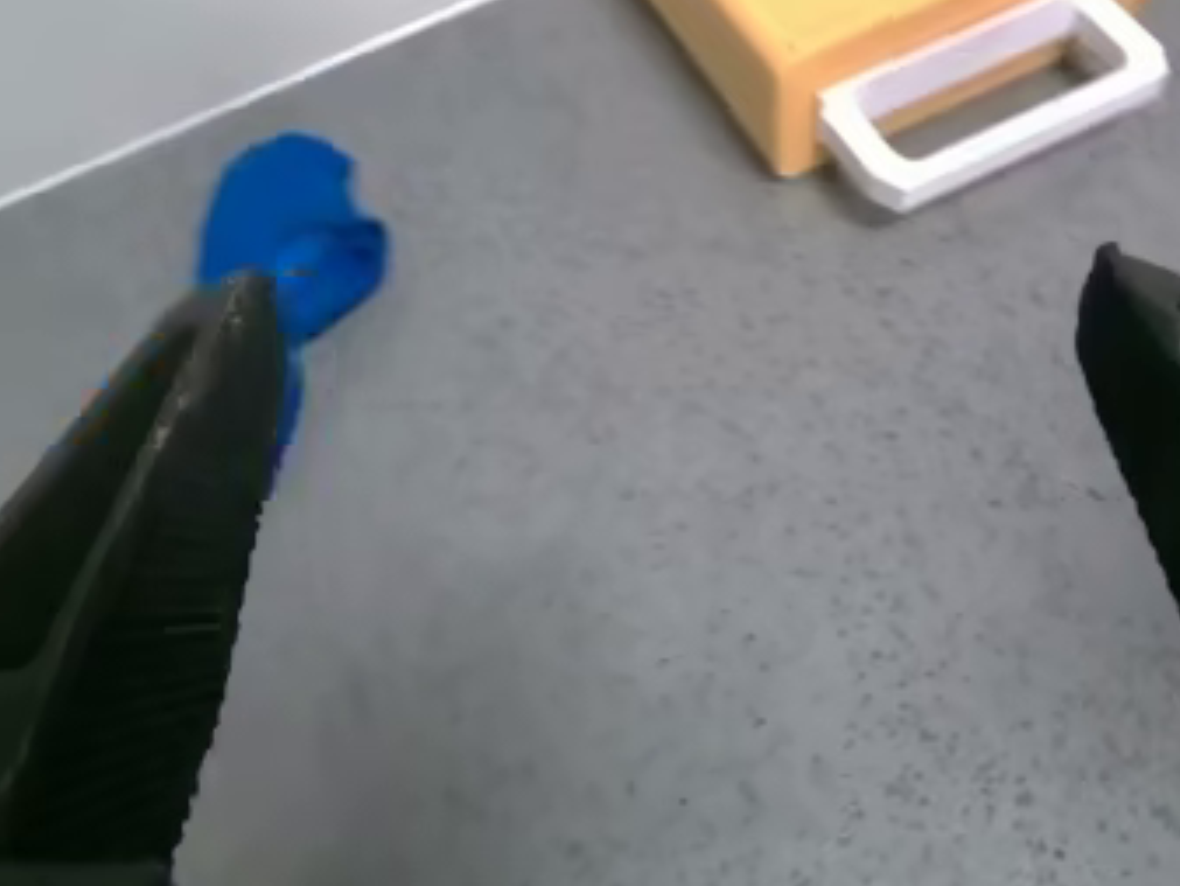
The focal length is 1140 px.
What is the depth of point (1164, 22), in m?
0.553
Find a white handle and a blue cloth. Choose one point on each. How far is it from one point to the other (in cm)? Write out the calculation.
White handle: pixel (1083, 15), depth ≈ 51.0 cm
Blue cloth: pixel (288, 229), depth ≈ 50.2 cm
Gap across the image ≈ 37.0 cm
Depth gap = 51.0 - 50.2 = 0.8 cm
Straight-line distance = sqrt(gap across the image^2 + depth gap^2) = sqrt(37.0^2 + 0.8^2) = 37.0 cm
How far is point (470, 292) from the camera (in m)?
0.528
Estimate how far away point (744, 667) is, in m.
0.417
